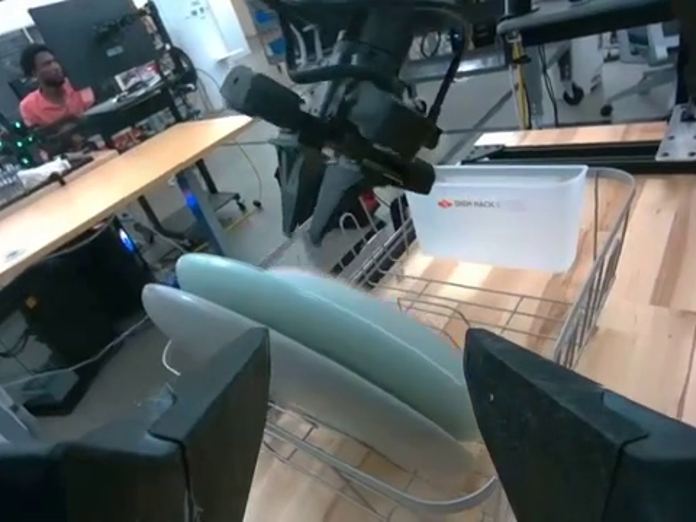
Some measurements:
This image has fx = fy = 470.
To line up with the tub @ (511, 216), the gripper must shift right.
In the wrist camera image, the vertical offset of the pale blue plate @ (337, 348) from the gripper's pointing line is seven centimetres down.
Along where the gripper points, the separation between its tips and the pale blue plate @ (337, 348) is twelve centimetres.
